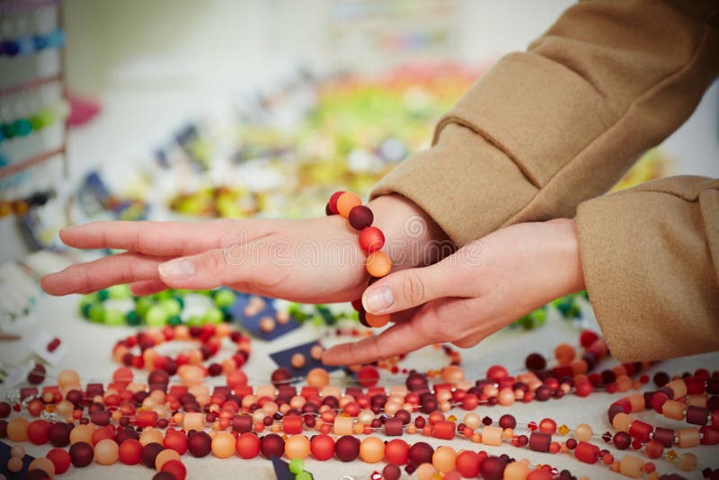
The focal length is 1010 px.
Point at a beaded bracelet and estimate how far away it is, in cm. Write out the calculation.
Position in the image: (366, 243)
Edges: (350, 192), (384, 325)
Size in the image = √((384 − 350)² + (325 − 192)²) = 137 px
Physical size ≈ 6.8 cm
Depth = focal length × physical size / size in the image = 1010 × 6.8 / 137 = 50.1 cm
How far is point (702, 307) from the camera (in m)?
0.464
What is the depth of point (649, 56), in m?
0.551
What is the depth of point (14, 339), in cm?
58.1
